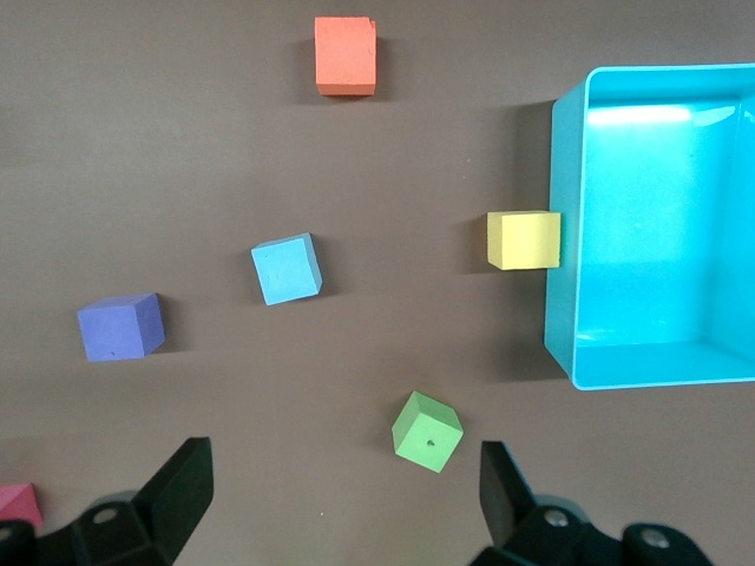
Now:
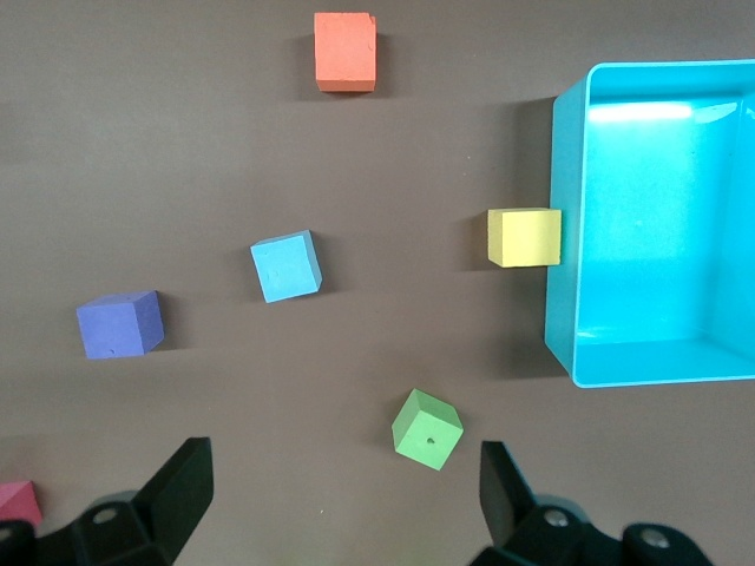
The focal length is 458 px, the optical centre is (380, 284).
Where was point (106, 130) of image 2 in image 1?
[108, 133]
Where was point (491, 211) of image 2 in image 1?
[490, 214]
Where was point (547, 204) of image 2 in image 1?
[547, 207]
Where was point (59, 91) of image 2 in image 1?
[61, 94]
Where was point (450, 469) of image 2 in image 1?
[450, 471]
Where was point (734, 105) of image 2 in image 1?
[732, 108]
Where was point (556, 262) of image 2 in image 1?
[555, 264]
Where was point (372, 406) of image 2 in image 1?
[372, 408]
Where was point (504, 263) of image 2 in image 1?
[503, 266]
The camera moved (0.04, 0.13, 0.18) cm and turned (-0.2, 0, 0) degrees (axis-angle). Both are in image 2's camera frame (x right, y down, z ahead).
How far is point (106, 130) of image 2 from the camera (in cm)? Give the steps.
Same point in image 1: (108, 133)
Lens distortion: small
With the camera's turn undone = (108, 133) rotated by (0.2, 0, 0) degrees = (108, 131)
Disparity in x = 108 - 106 = 2 px, too small to triangulate
Depth ≈ 50.0 cm
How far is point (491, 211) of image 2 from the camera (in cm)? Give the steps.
Same point in image 1: (490, 214)
Lens distortion: small
With the camera's turn undone = (490, 214) rotated by (0.2, 0, 0) degrees = (490, 212)
Disparity in x = 490 - 491 = -1 px, too small to triangulate
Depth ≈ 53.1 cm
